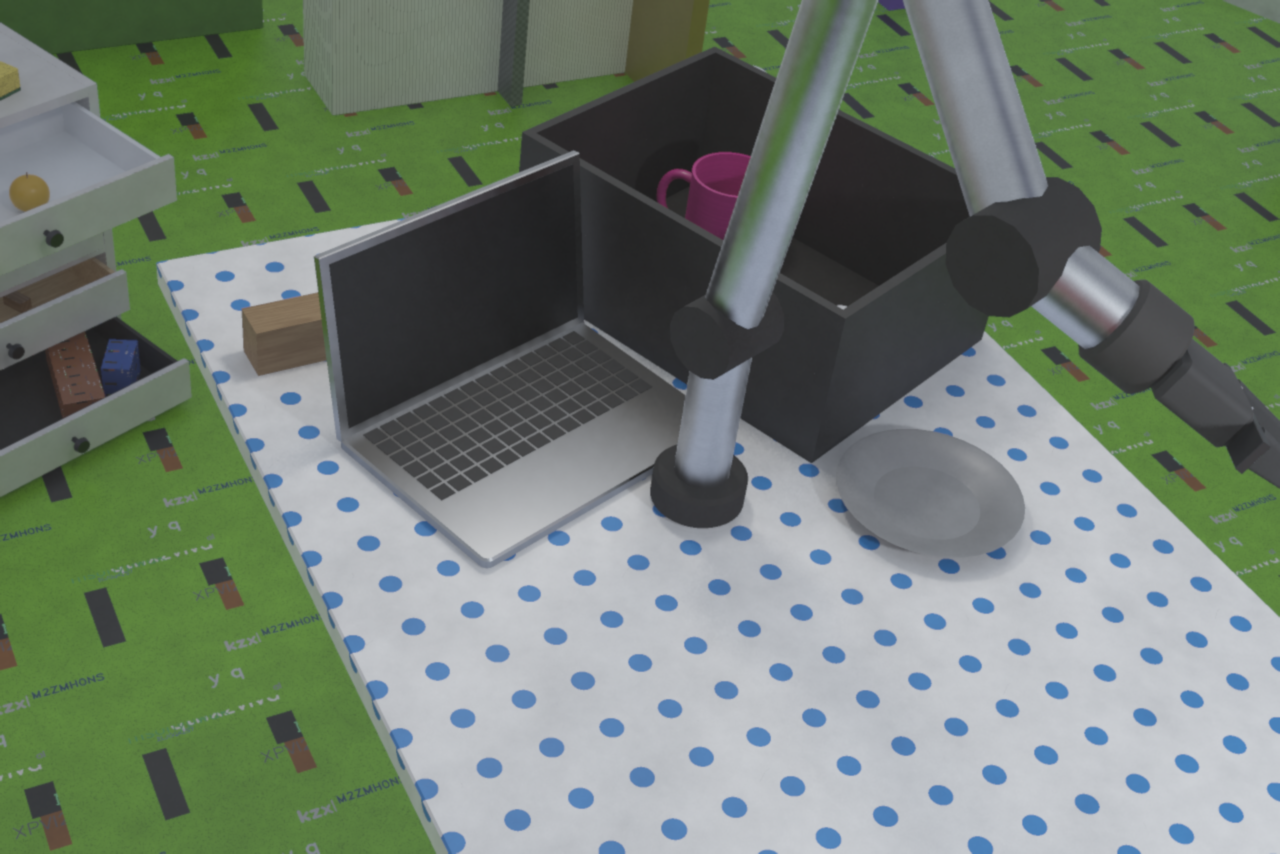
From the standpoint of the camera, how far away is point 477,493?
4.880 feet

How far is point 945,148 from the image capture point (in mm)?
3995

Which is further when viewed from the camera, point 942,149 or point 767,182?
point 942,149

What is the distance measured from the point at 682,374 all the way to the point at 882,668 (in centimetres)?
39.5

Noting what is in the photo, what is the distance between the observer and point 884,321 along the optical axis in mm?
1550

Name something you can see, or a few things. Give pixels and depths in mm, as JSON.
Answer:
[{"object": "plate", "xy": [930, 493], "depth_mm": 1568}]

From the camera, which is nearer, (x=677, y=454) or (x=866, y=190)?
(x=677, y=454)

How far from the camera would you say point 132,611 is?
2601 millimetres

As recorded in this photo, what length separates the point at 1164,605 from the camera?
149.3 cm

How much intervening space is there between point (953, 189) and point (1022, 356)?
5.708 feet

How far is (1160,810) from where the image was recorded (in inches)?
51.74

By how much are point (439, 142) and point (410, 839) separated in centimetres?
187.0

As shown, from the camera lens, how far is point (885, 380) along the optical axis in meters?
1.625

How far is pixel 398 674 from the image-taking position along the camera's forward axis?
1.334 meters

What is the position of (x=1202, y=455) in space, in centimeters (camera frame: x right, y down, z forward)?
(106.7, 5.4, 320.0)

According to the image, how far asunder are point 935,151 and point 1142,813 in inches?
112.20

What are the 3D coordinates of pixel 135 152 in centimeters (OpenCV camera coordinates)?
(-81.1, -44.1, 271.1)

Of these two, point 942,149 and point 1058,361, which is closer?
point 1058,361
